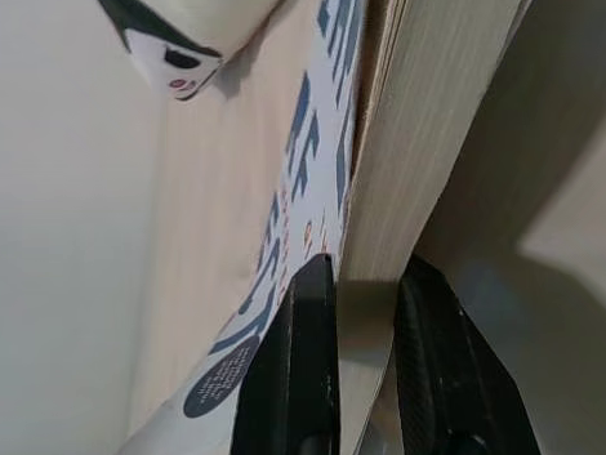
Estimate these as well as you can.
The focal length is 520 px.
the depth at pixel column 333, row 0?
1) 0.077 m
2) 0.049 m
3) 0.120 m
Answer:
3
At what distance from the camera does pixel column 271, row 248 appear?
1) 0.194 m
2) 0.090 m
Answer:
1
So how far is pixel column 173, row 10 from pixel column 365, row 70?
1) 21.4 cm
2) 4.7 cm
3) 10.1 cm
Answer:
1
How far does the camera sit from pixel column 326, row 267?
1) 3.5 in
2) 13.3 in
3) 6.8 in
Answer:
1
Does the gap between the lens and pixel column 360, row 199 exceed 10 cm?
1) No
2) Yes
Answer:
1
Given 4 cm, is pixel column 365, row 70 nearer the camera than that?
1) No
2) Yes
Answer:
1
